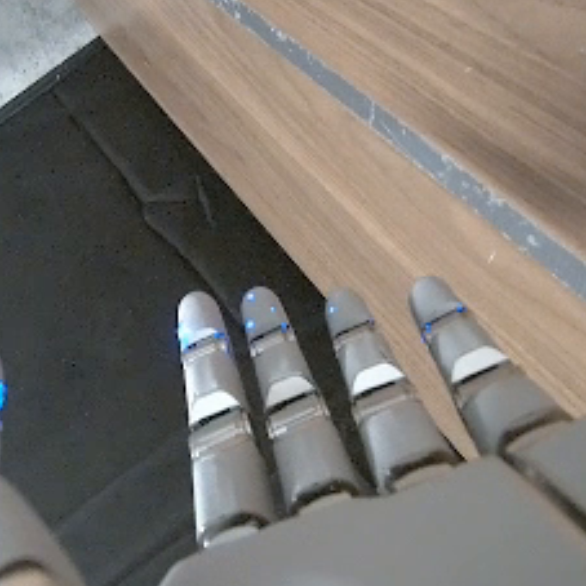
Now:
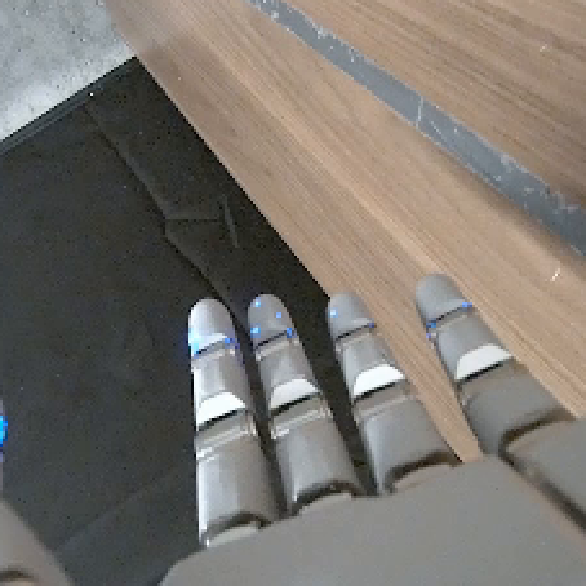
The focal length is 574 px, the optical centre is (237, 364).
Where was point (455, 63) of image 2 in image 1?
[398, 74]
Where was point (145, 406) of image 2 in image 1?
[135, 385]
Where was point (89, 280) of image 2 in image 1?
[71, 266]
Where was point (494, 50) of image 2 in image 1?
[429, 67]
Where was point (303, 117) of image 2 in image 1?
[268, 108]
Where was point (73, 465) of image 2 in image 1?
[70, 445]
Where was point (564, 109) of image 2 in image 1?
[487, 121]
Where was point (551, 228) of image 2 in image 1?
[485, 217]
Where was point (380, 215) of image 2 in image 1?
[343, 199]
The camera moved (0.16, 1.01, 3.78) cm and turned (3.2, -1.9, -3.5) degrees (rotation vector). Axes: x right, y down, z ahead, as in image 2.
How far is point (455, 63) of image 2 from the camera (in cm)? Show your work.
Same point in image 1: (398, 74)
Lens distortion: small, but non-square pixels can throw off triangulation
Depth by eye ≈ 24.8 cm
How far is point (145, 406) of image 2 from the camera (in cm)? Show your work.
Same point in image 1: (135, 385)
Lens distortion: small
Corrected for the turn = (135, 385) rotated by (-3.2, 1.9, 3.5) degrees = (152, 411)
Shift in x = 152 - 145 = 7 px, too small to triangulate
Depth by eye ≈ 61.4 cm
